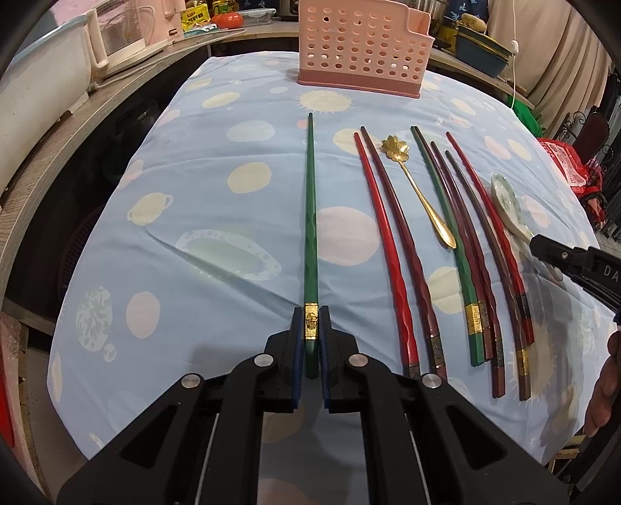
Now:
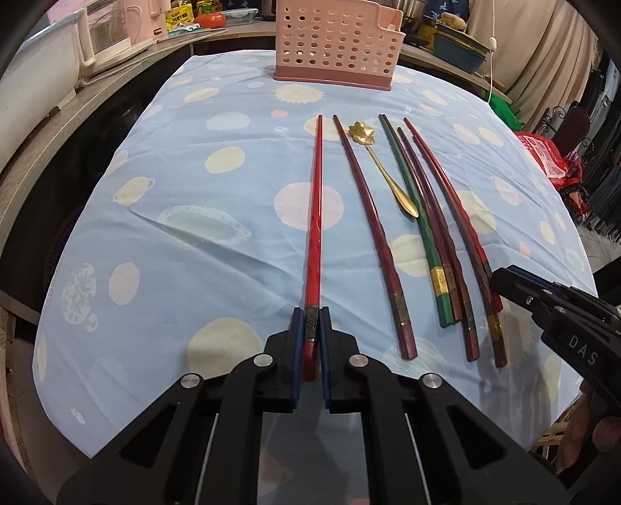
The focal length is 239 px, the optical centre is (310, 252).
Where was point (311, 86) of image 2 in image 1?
[337, 93]
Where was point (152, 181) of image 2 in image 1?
[169, 198]
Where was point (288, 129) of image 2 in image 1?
[317, 142]
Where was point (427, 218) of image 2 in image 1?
[464, 248]
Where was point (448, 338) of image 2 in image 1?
[477, 375]
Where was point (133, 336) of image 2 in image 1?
[155, 372]
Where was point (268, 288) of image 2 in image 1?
hidden
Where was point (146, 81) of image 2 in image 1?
[162, 82]
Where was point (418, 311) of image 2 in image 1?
[451, 351]
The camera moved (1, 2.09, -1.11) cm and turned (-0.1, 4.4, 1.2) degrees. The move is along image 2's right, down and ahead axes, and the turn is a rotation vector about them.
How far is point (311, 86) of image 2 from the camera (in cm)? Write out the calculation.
Match in image 1: (337, 93)
Lens distortion: too large to triangulate
Estimated depth ≈ 27.4 cm
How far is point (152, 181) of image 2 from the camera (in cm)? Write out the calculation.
Match in image 1: (169, 198)
Lens distortion: too large to triangulate
Estimated depth ≈ 16.8 cm
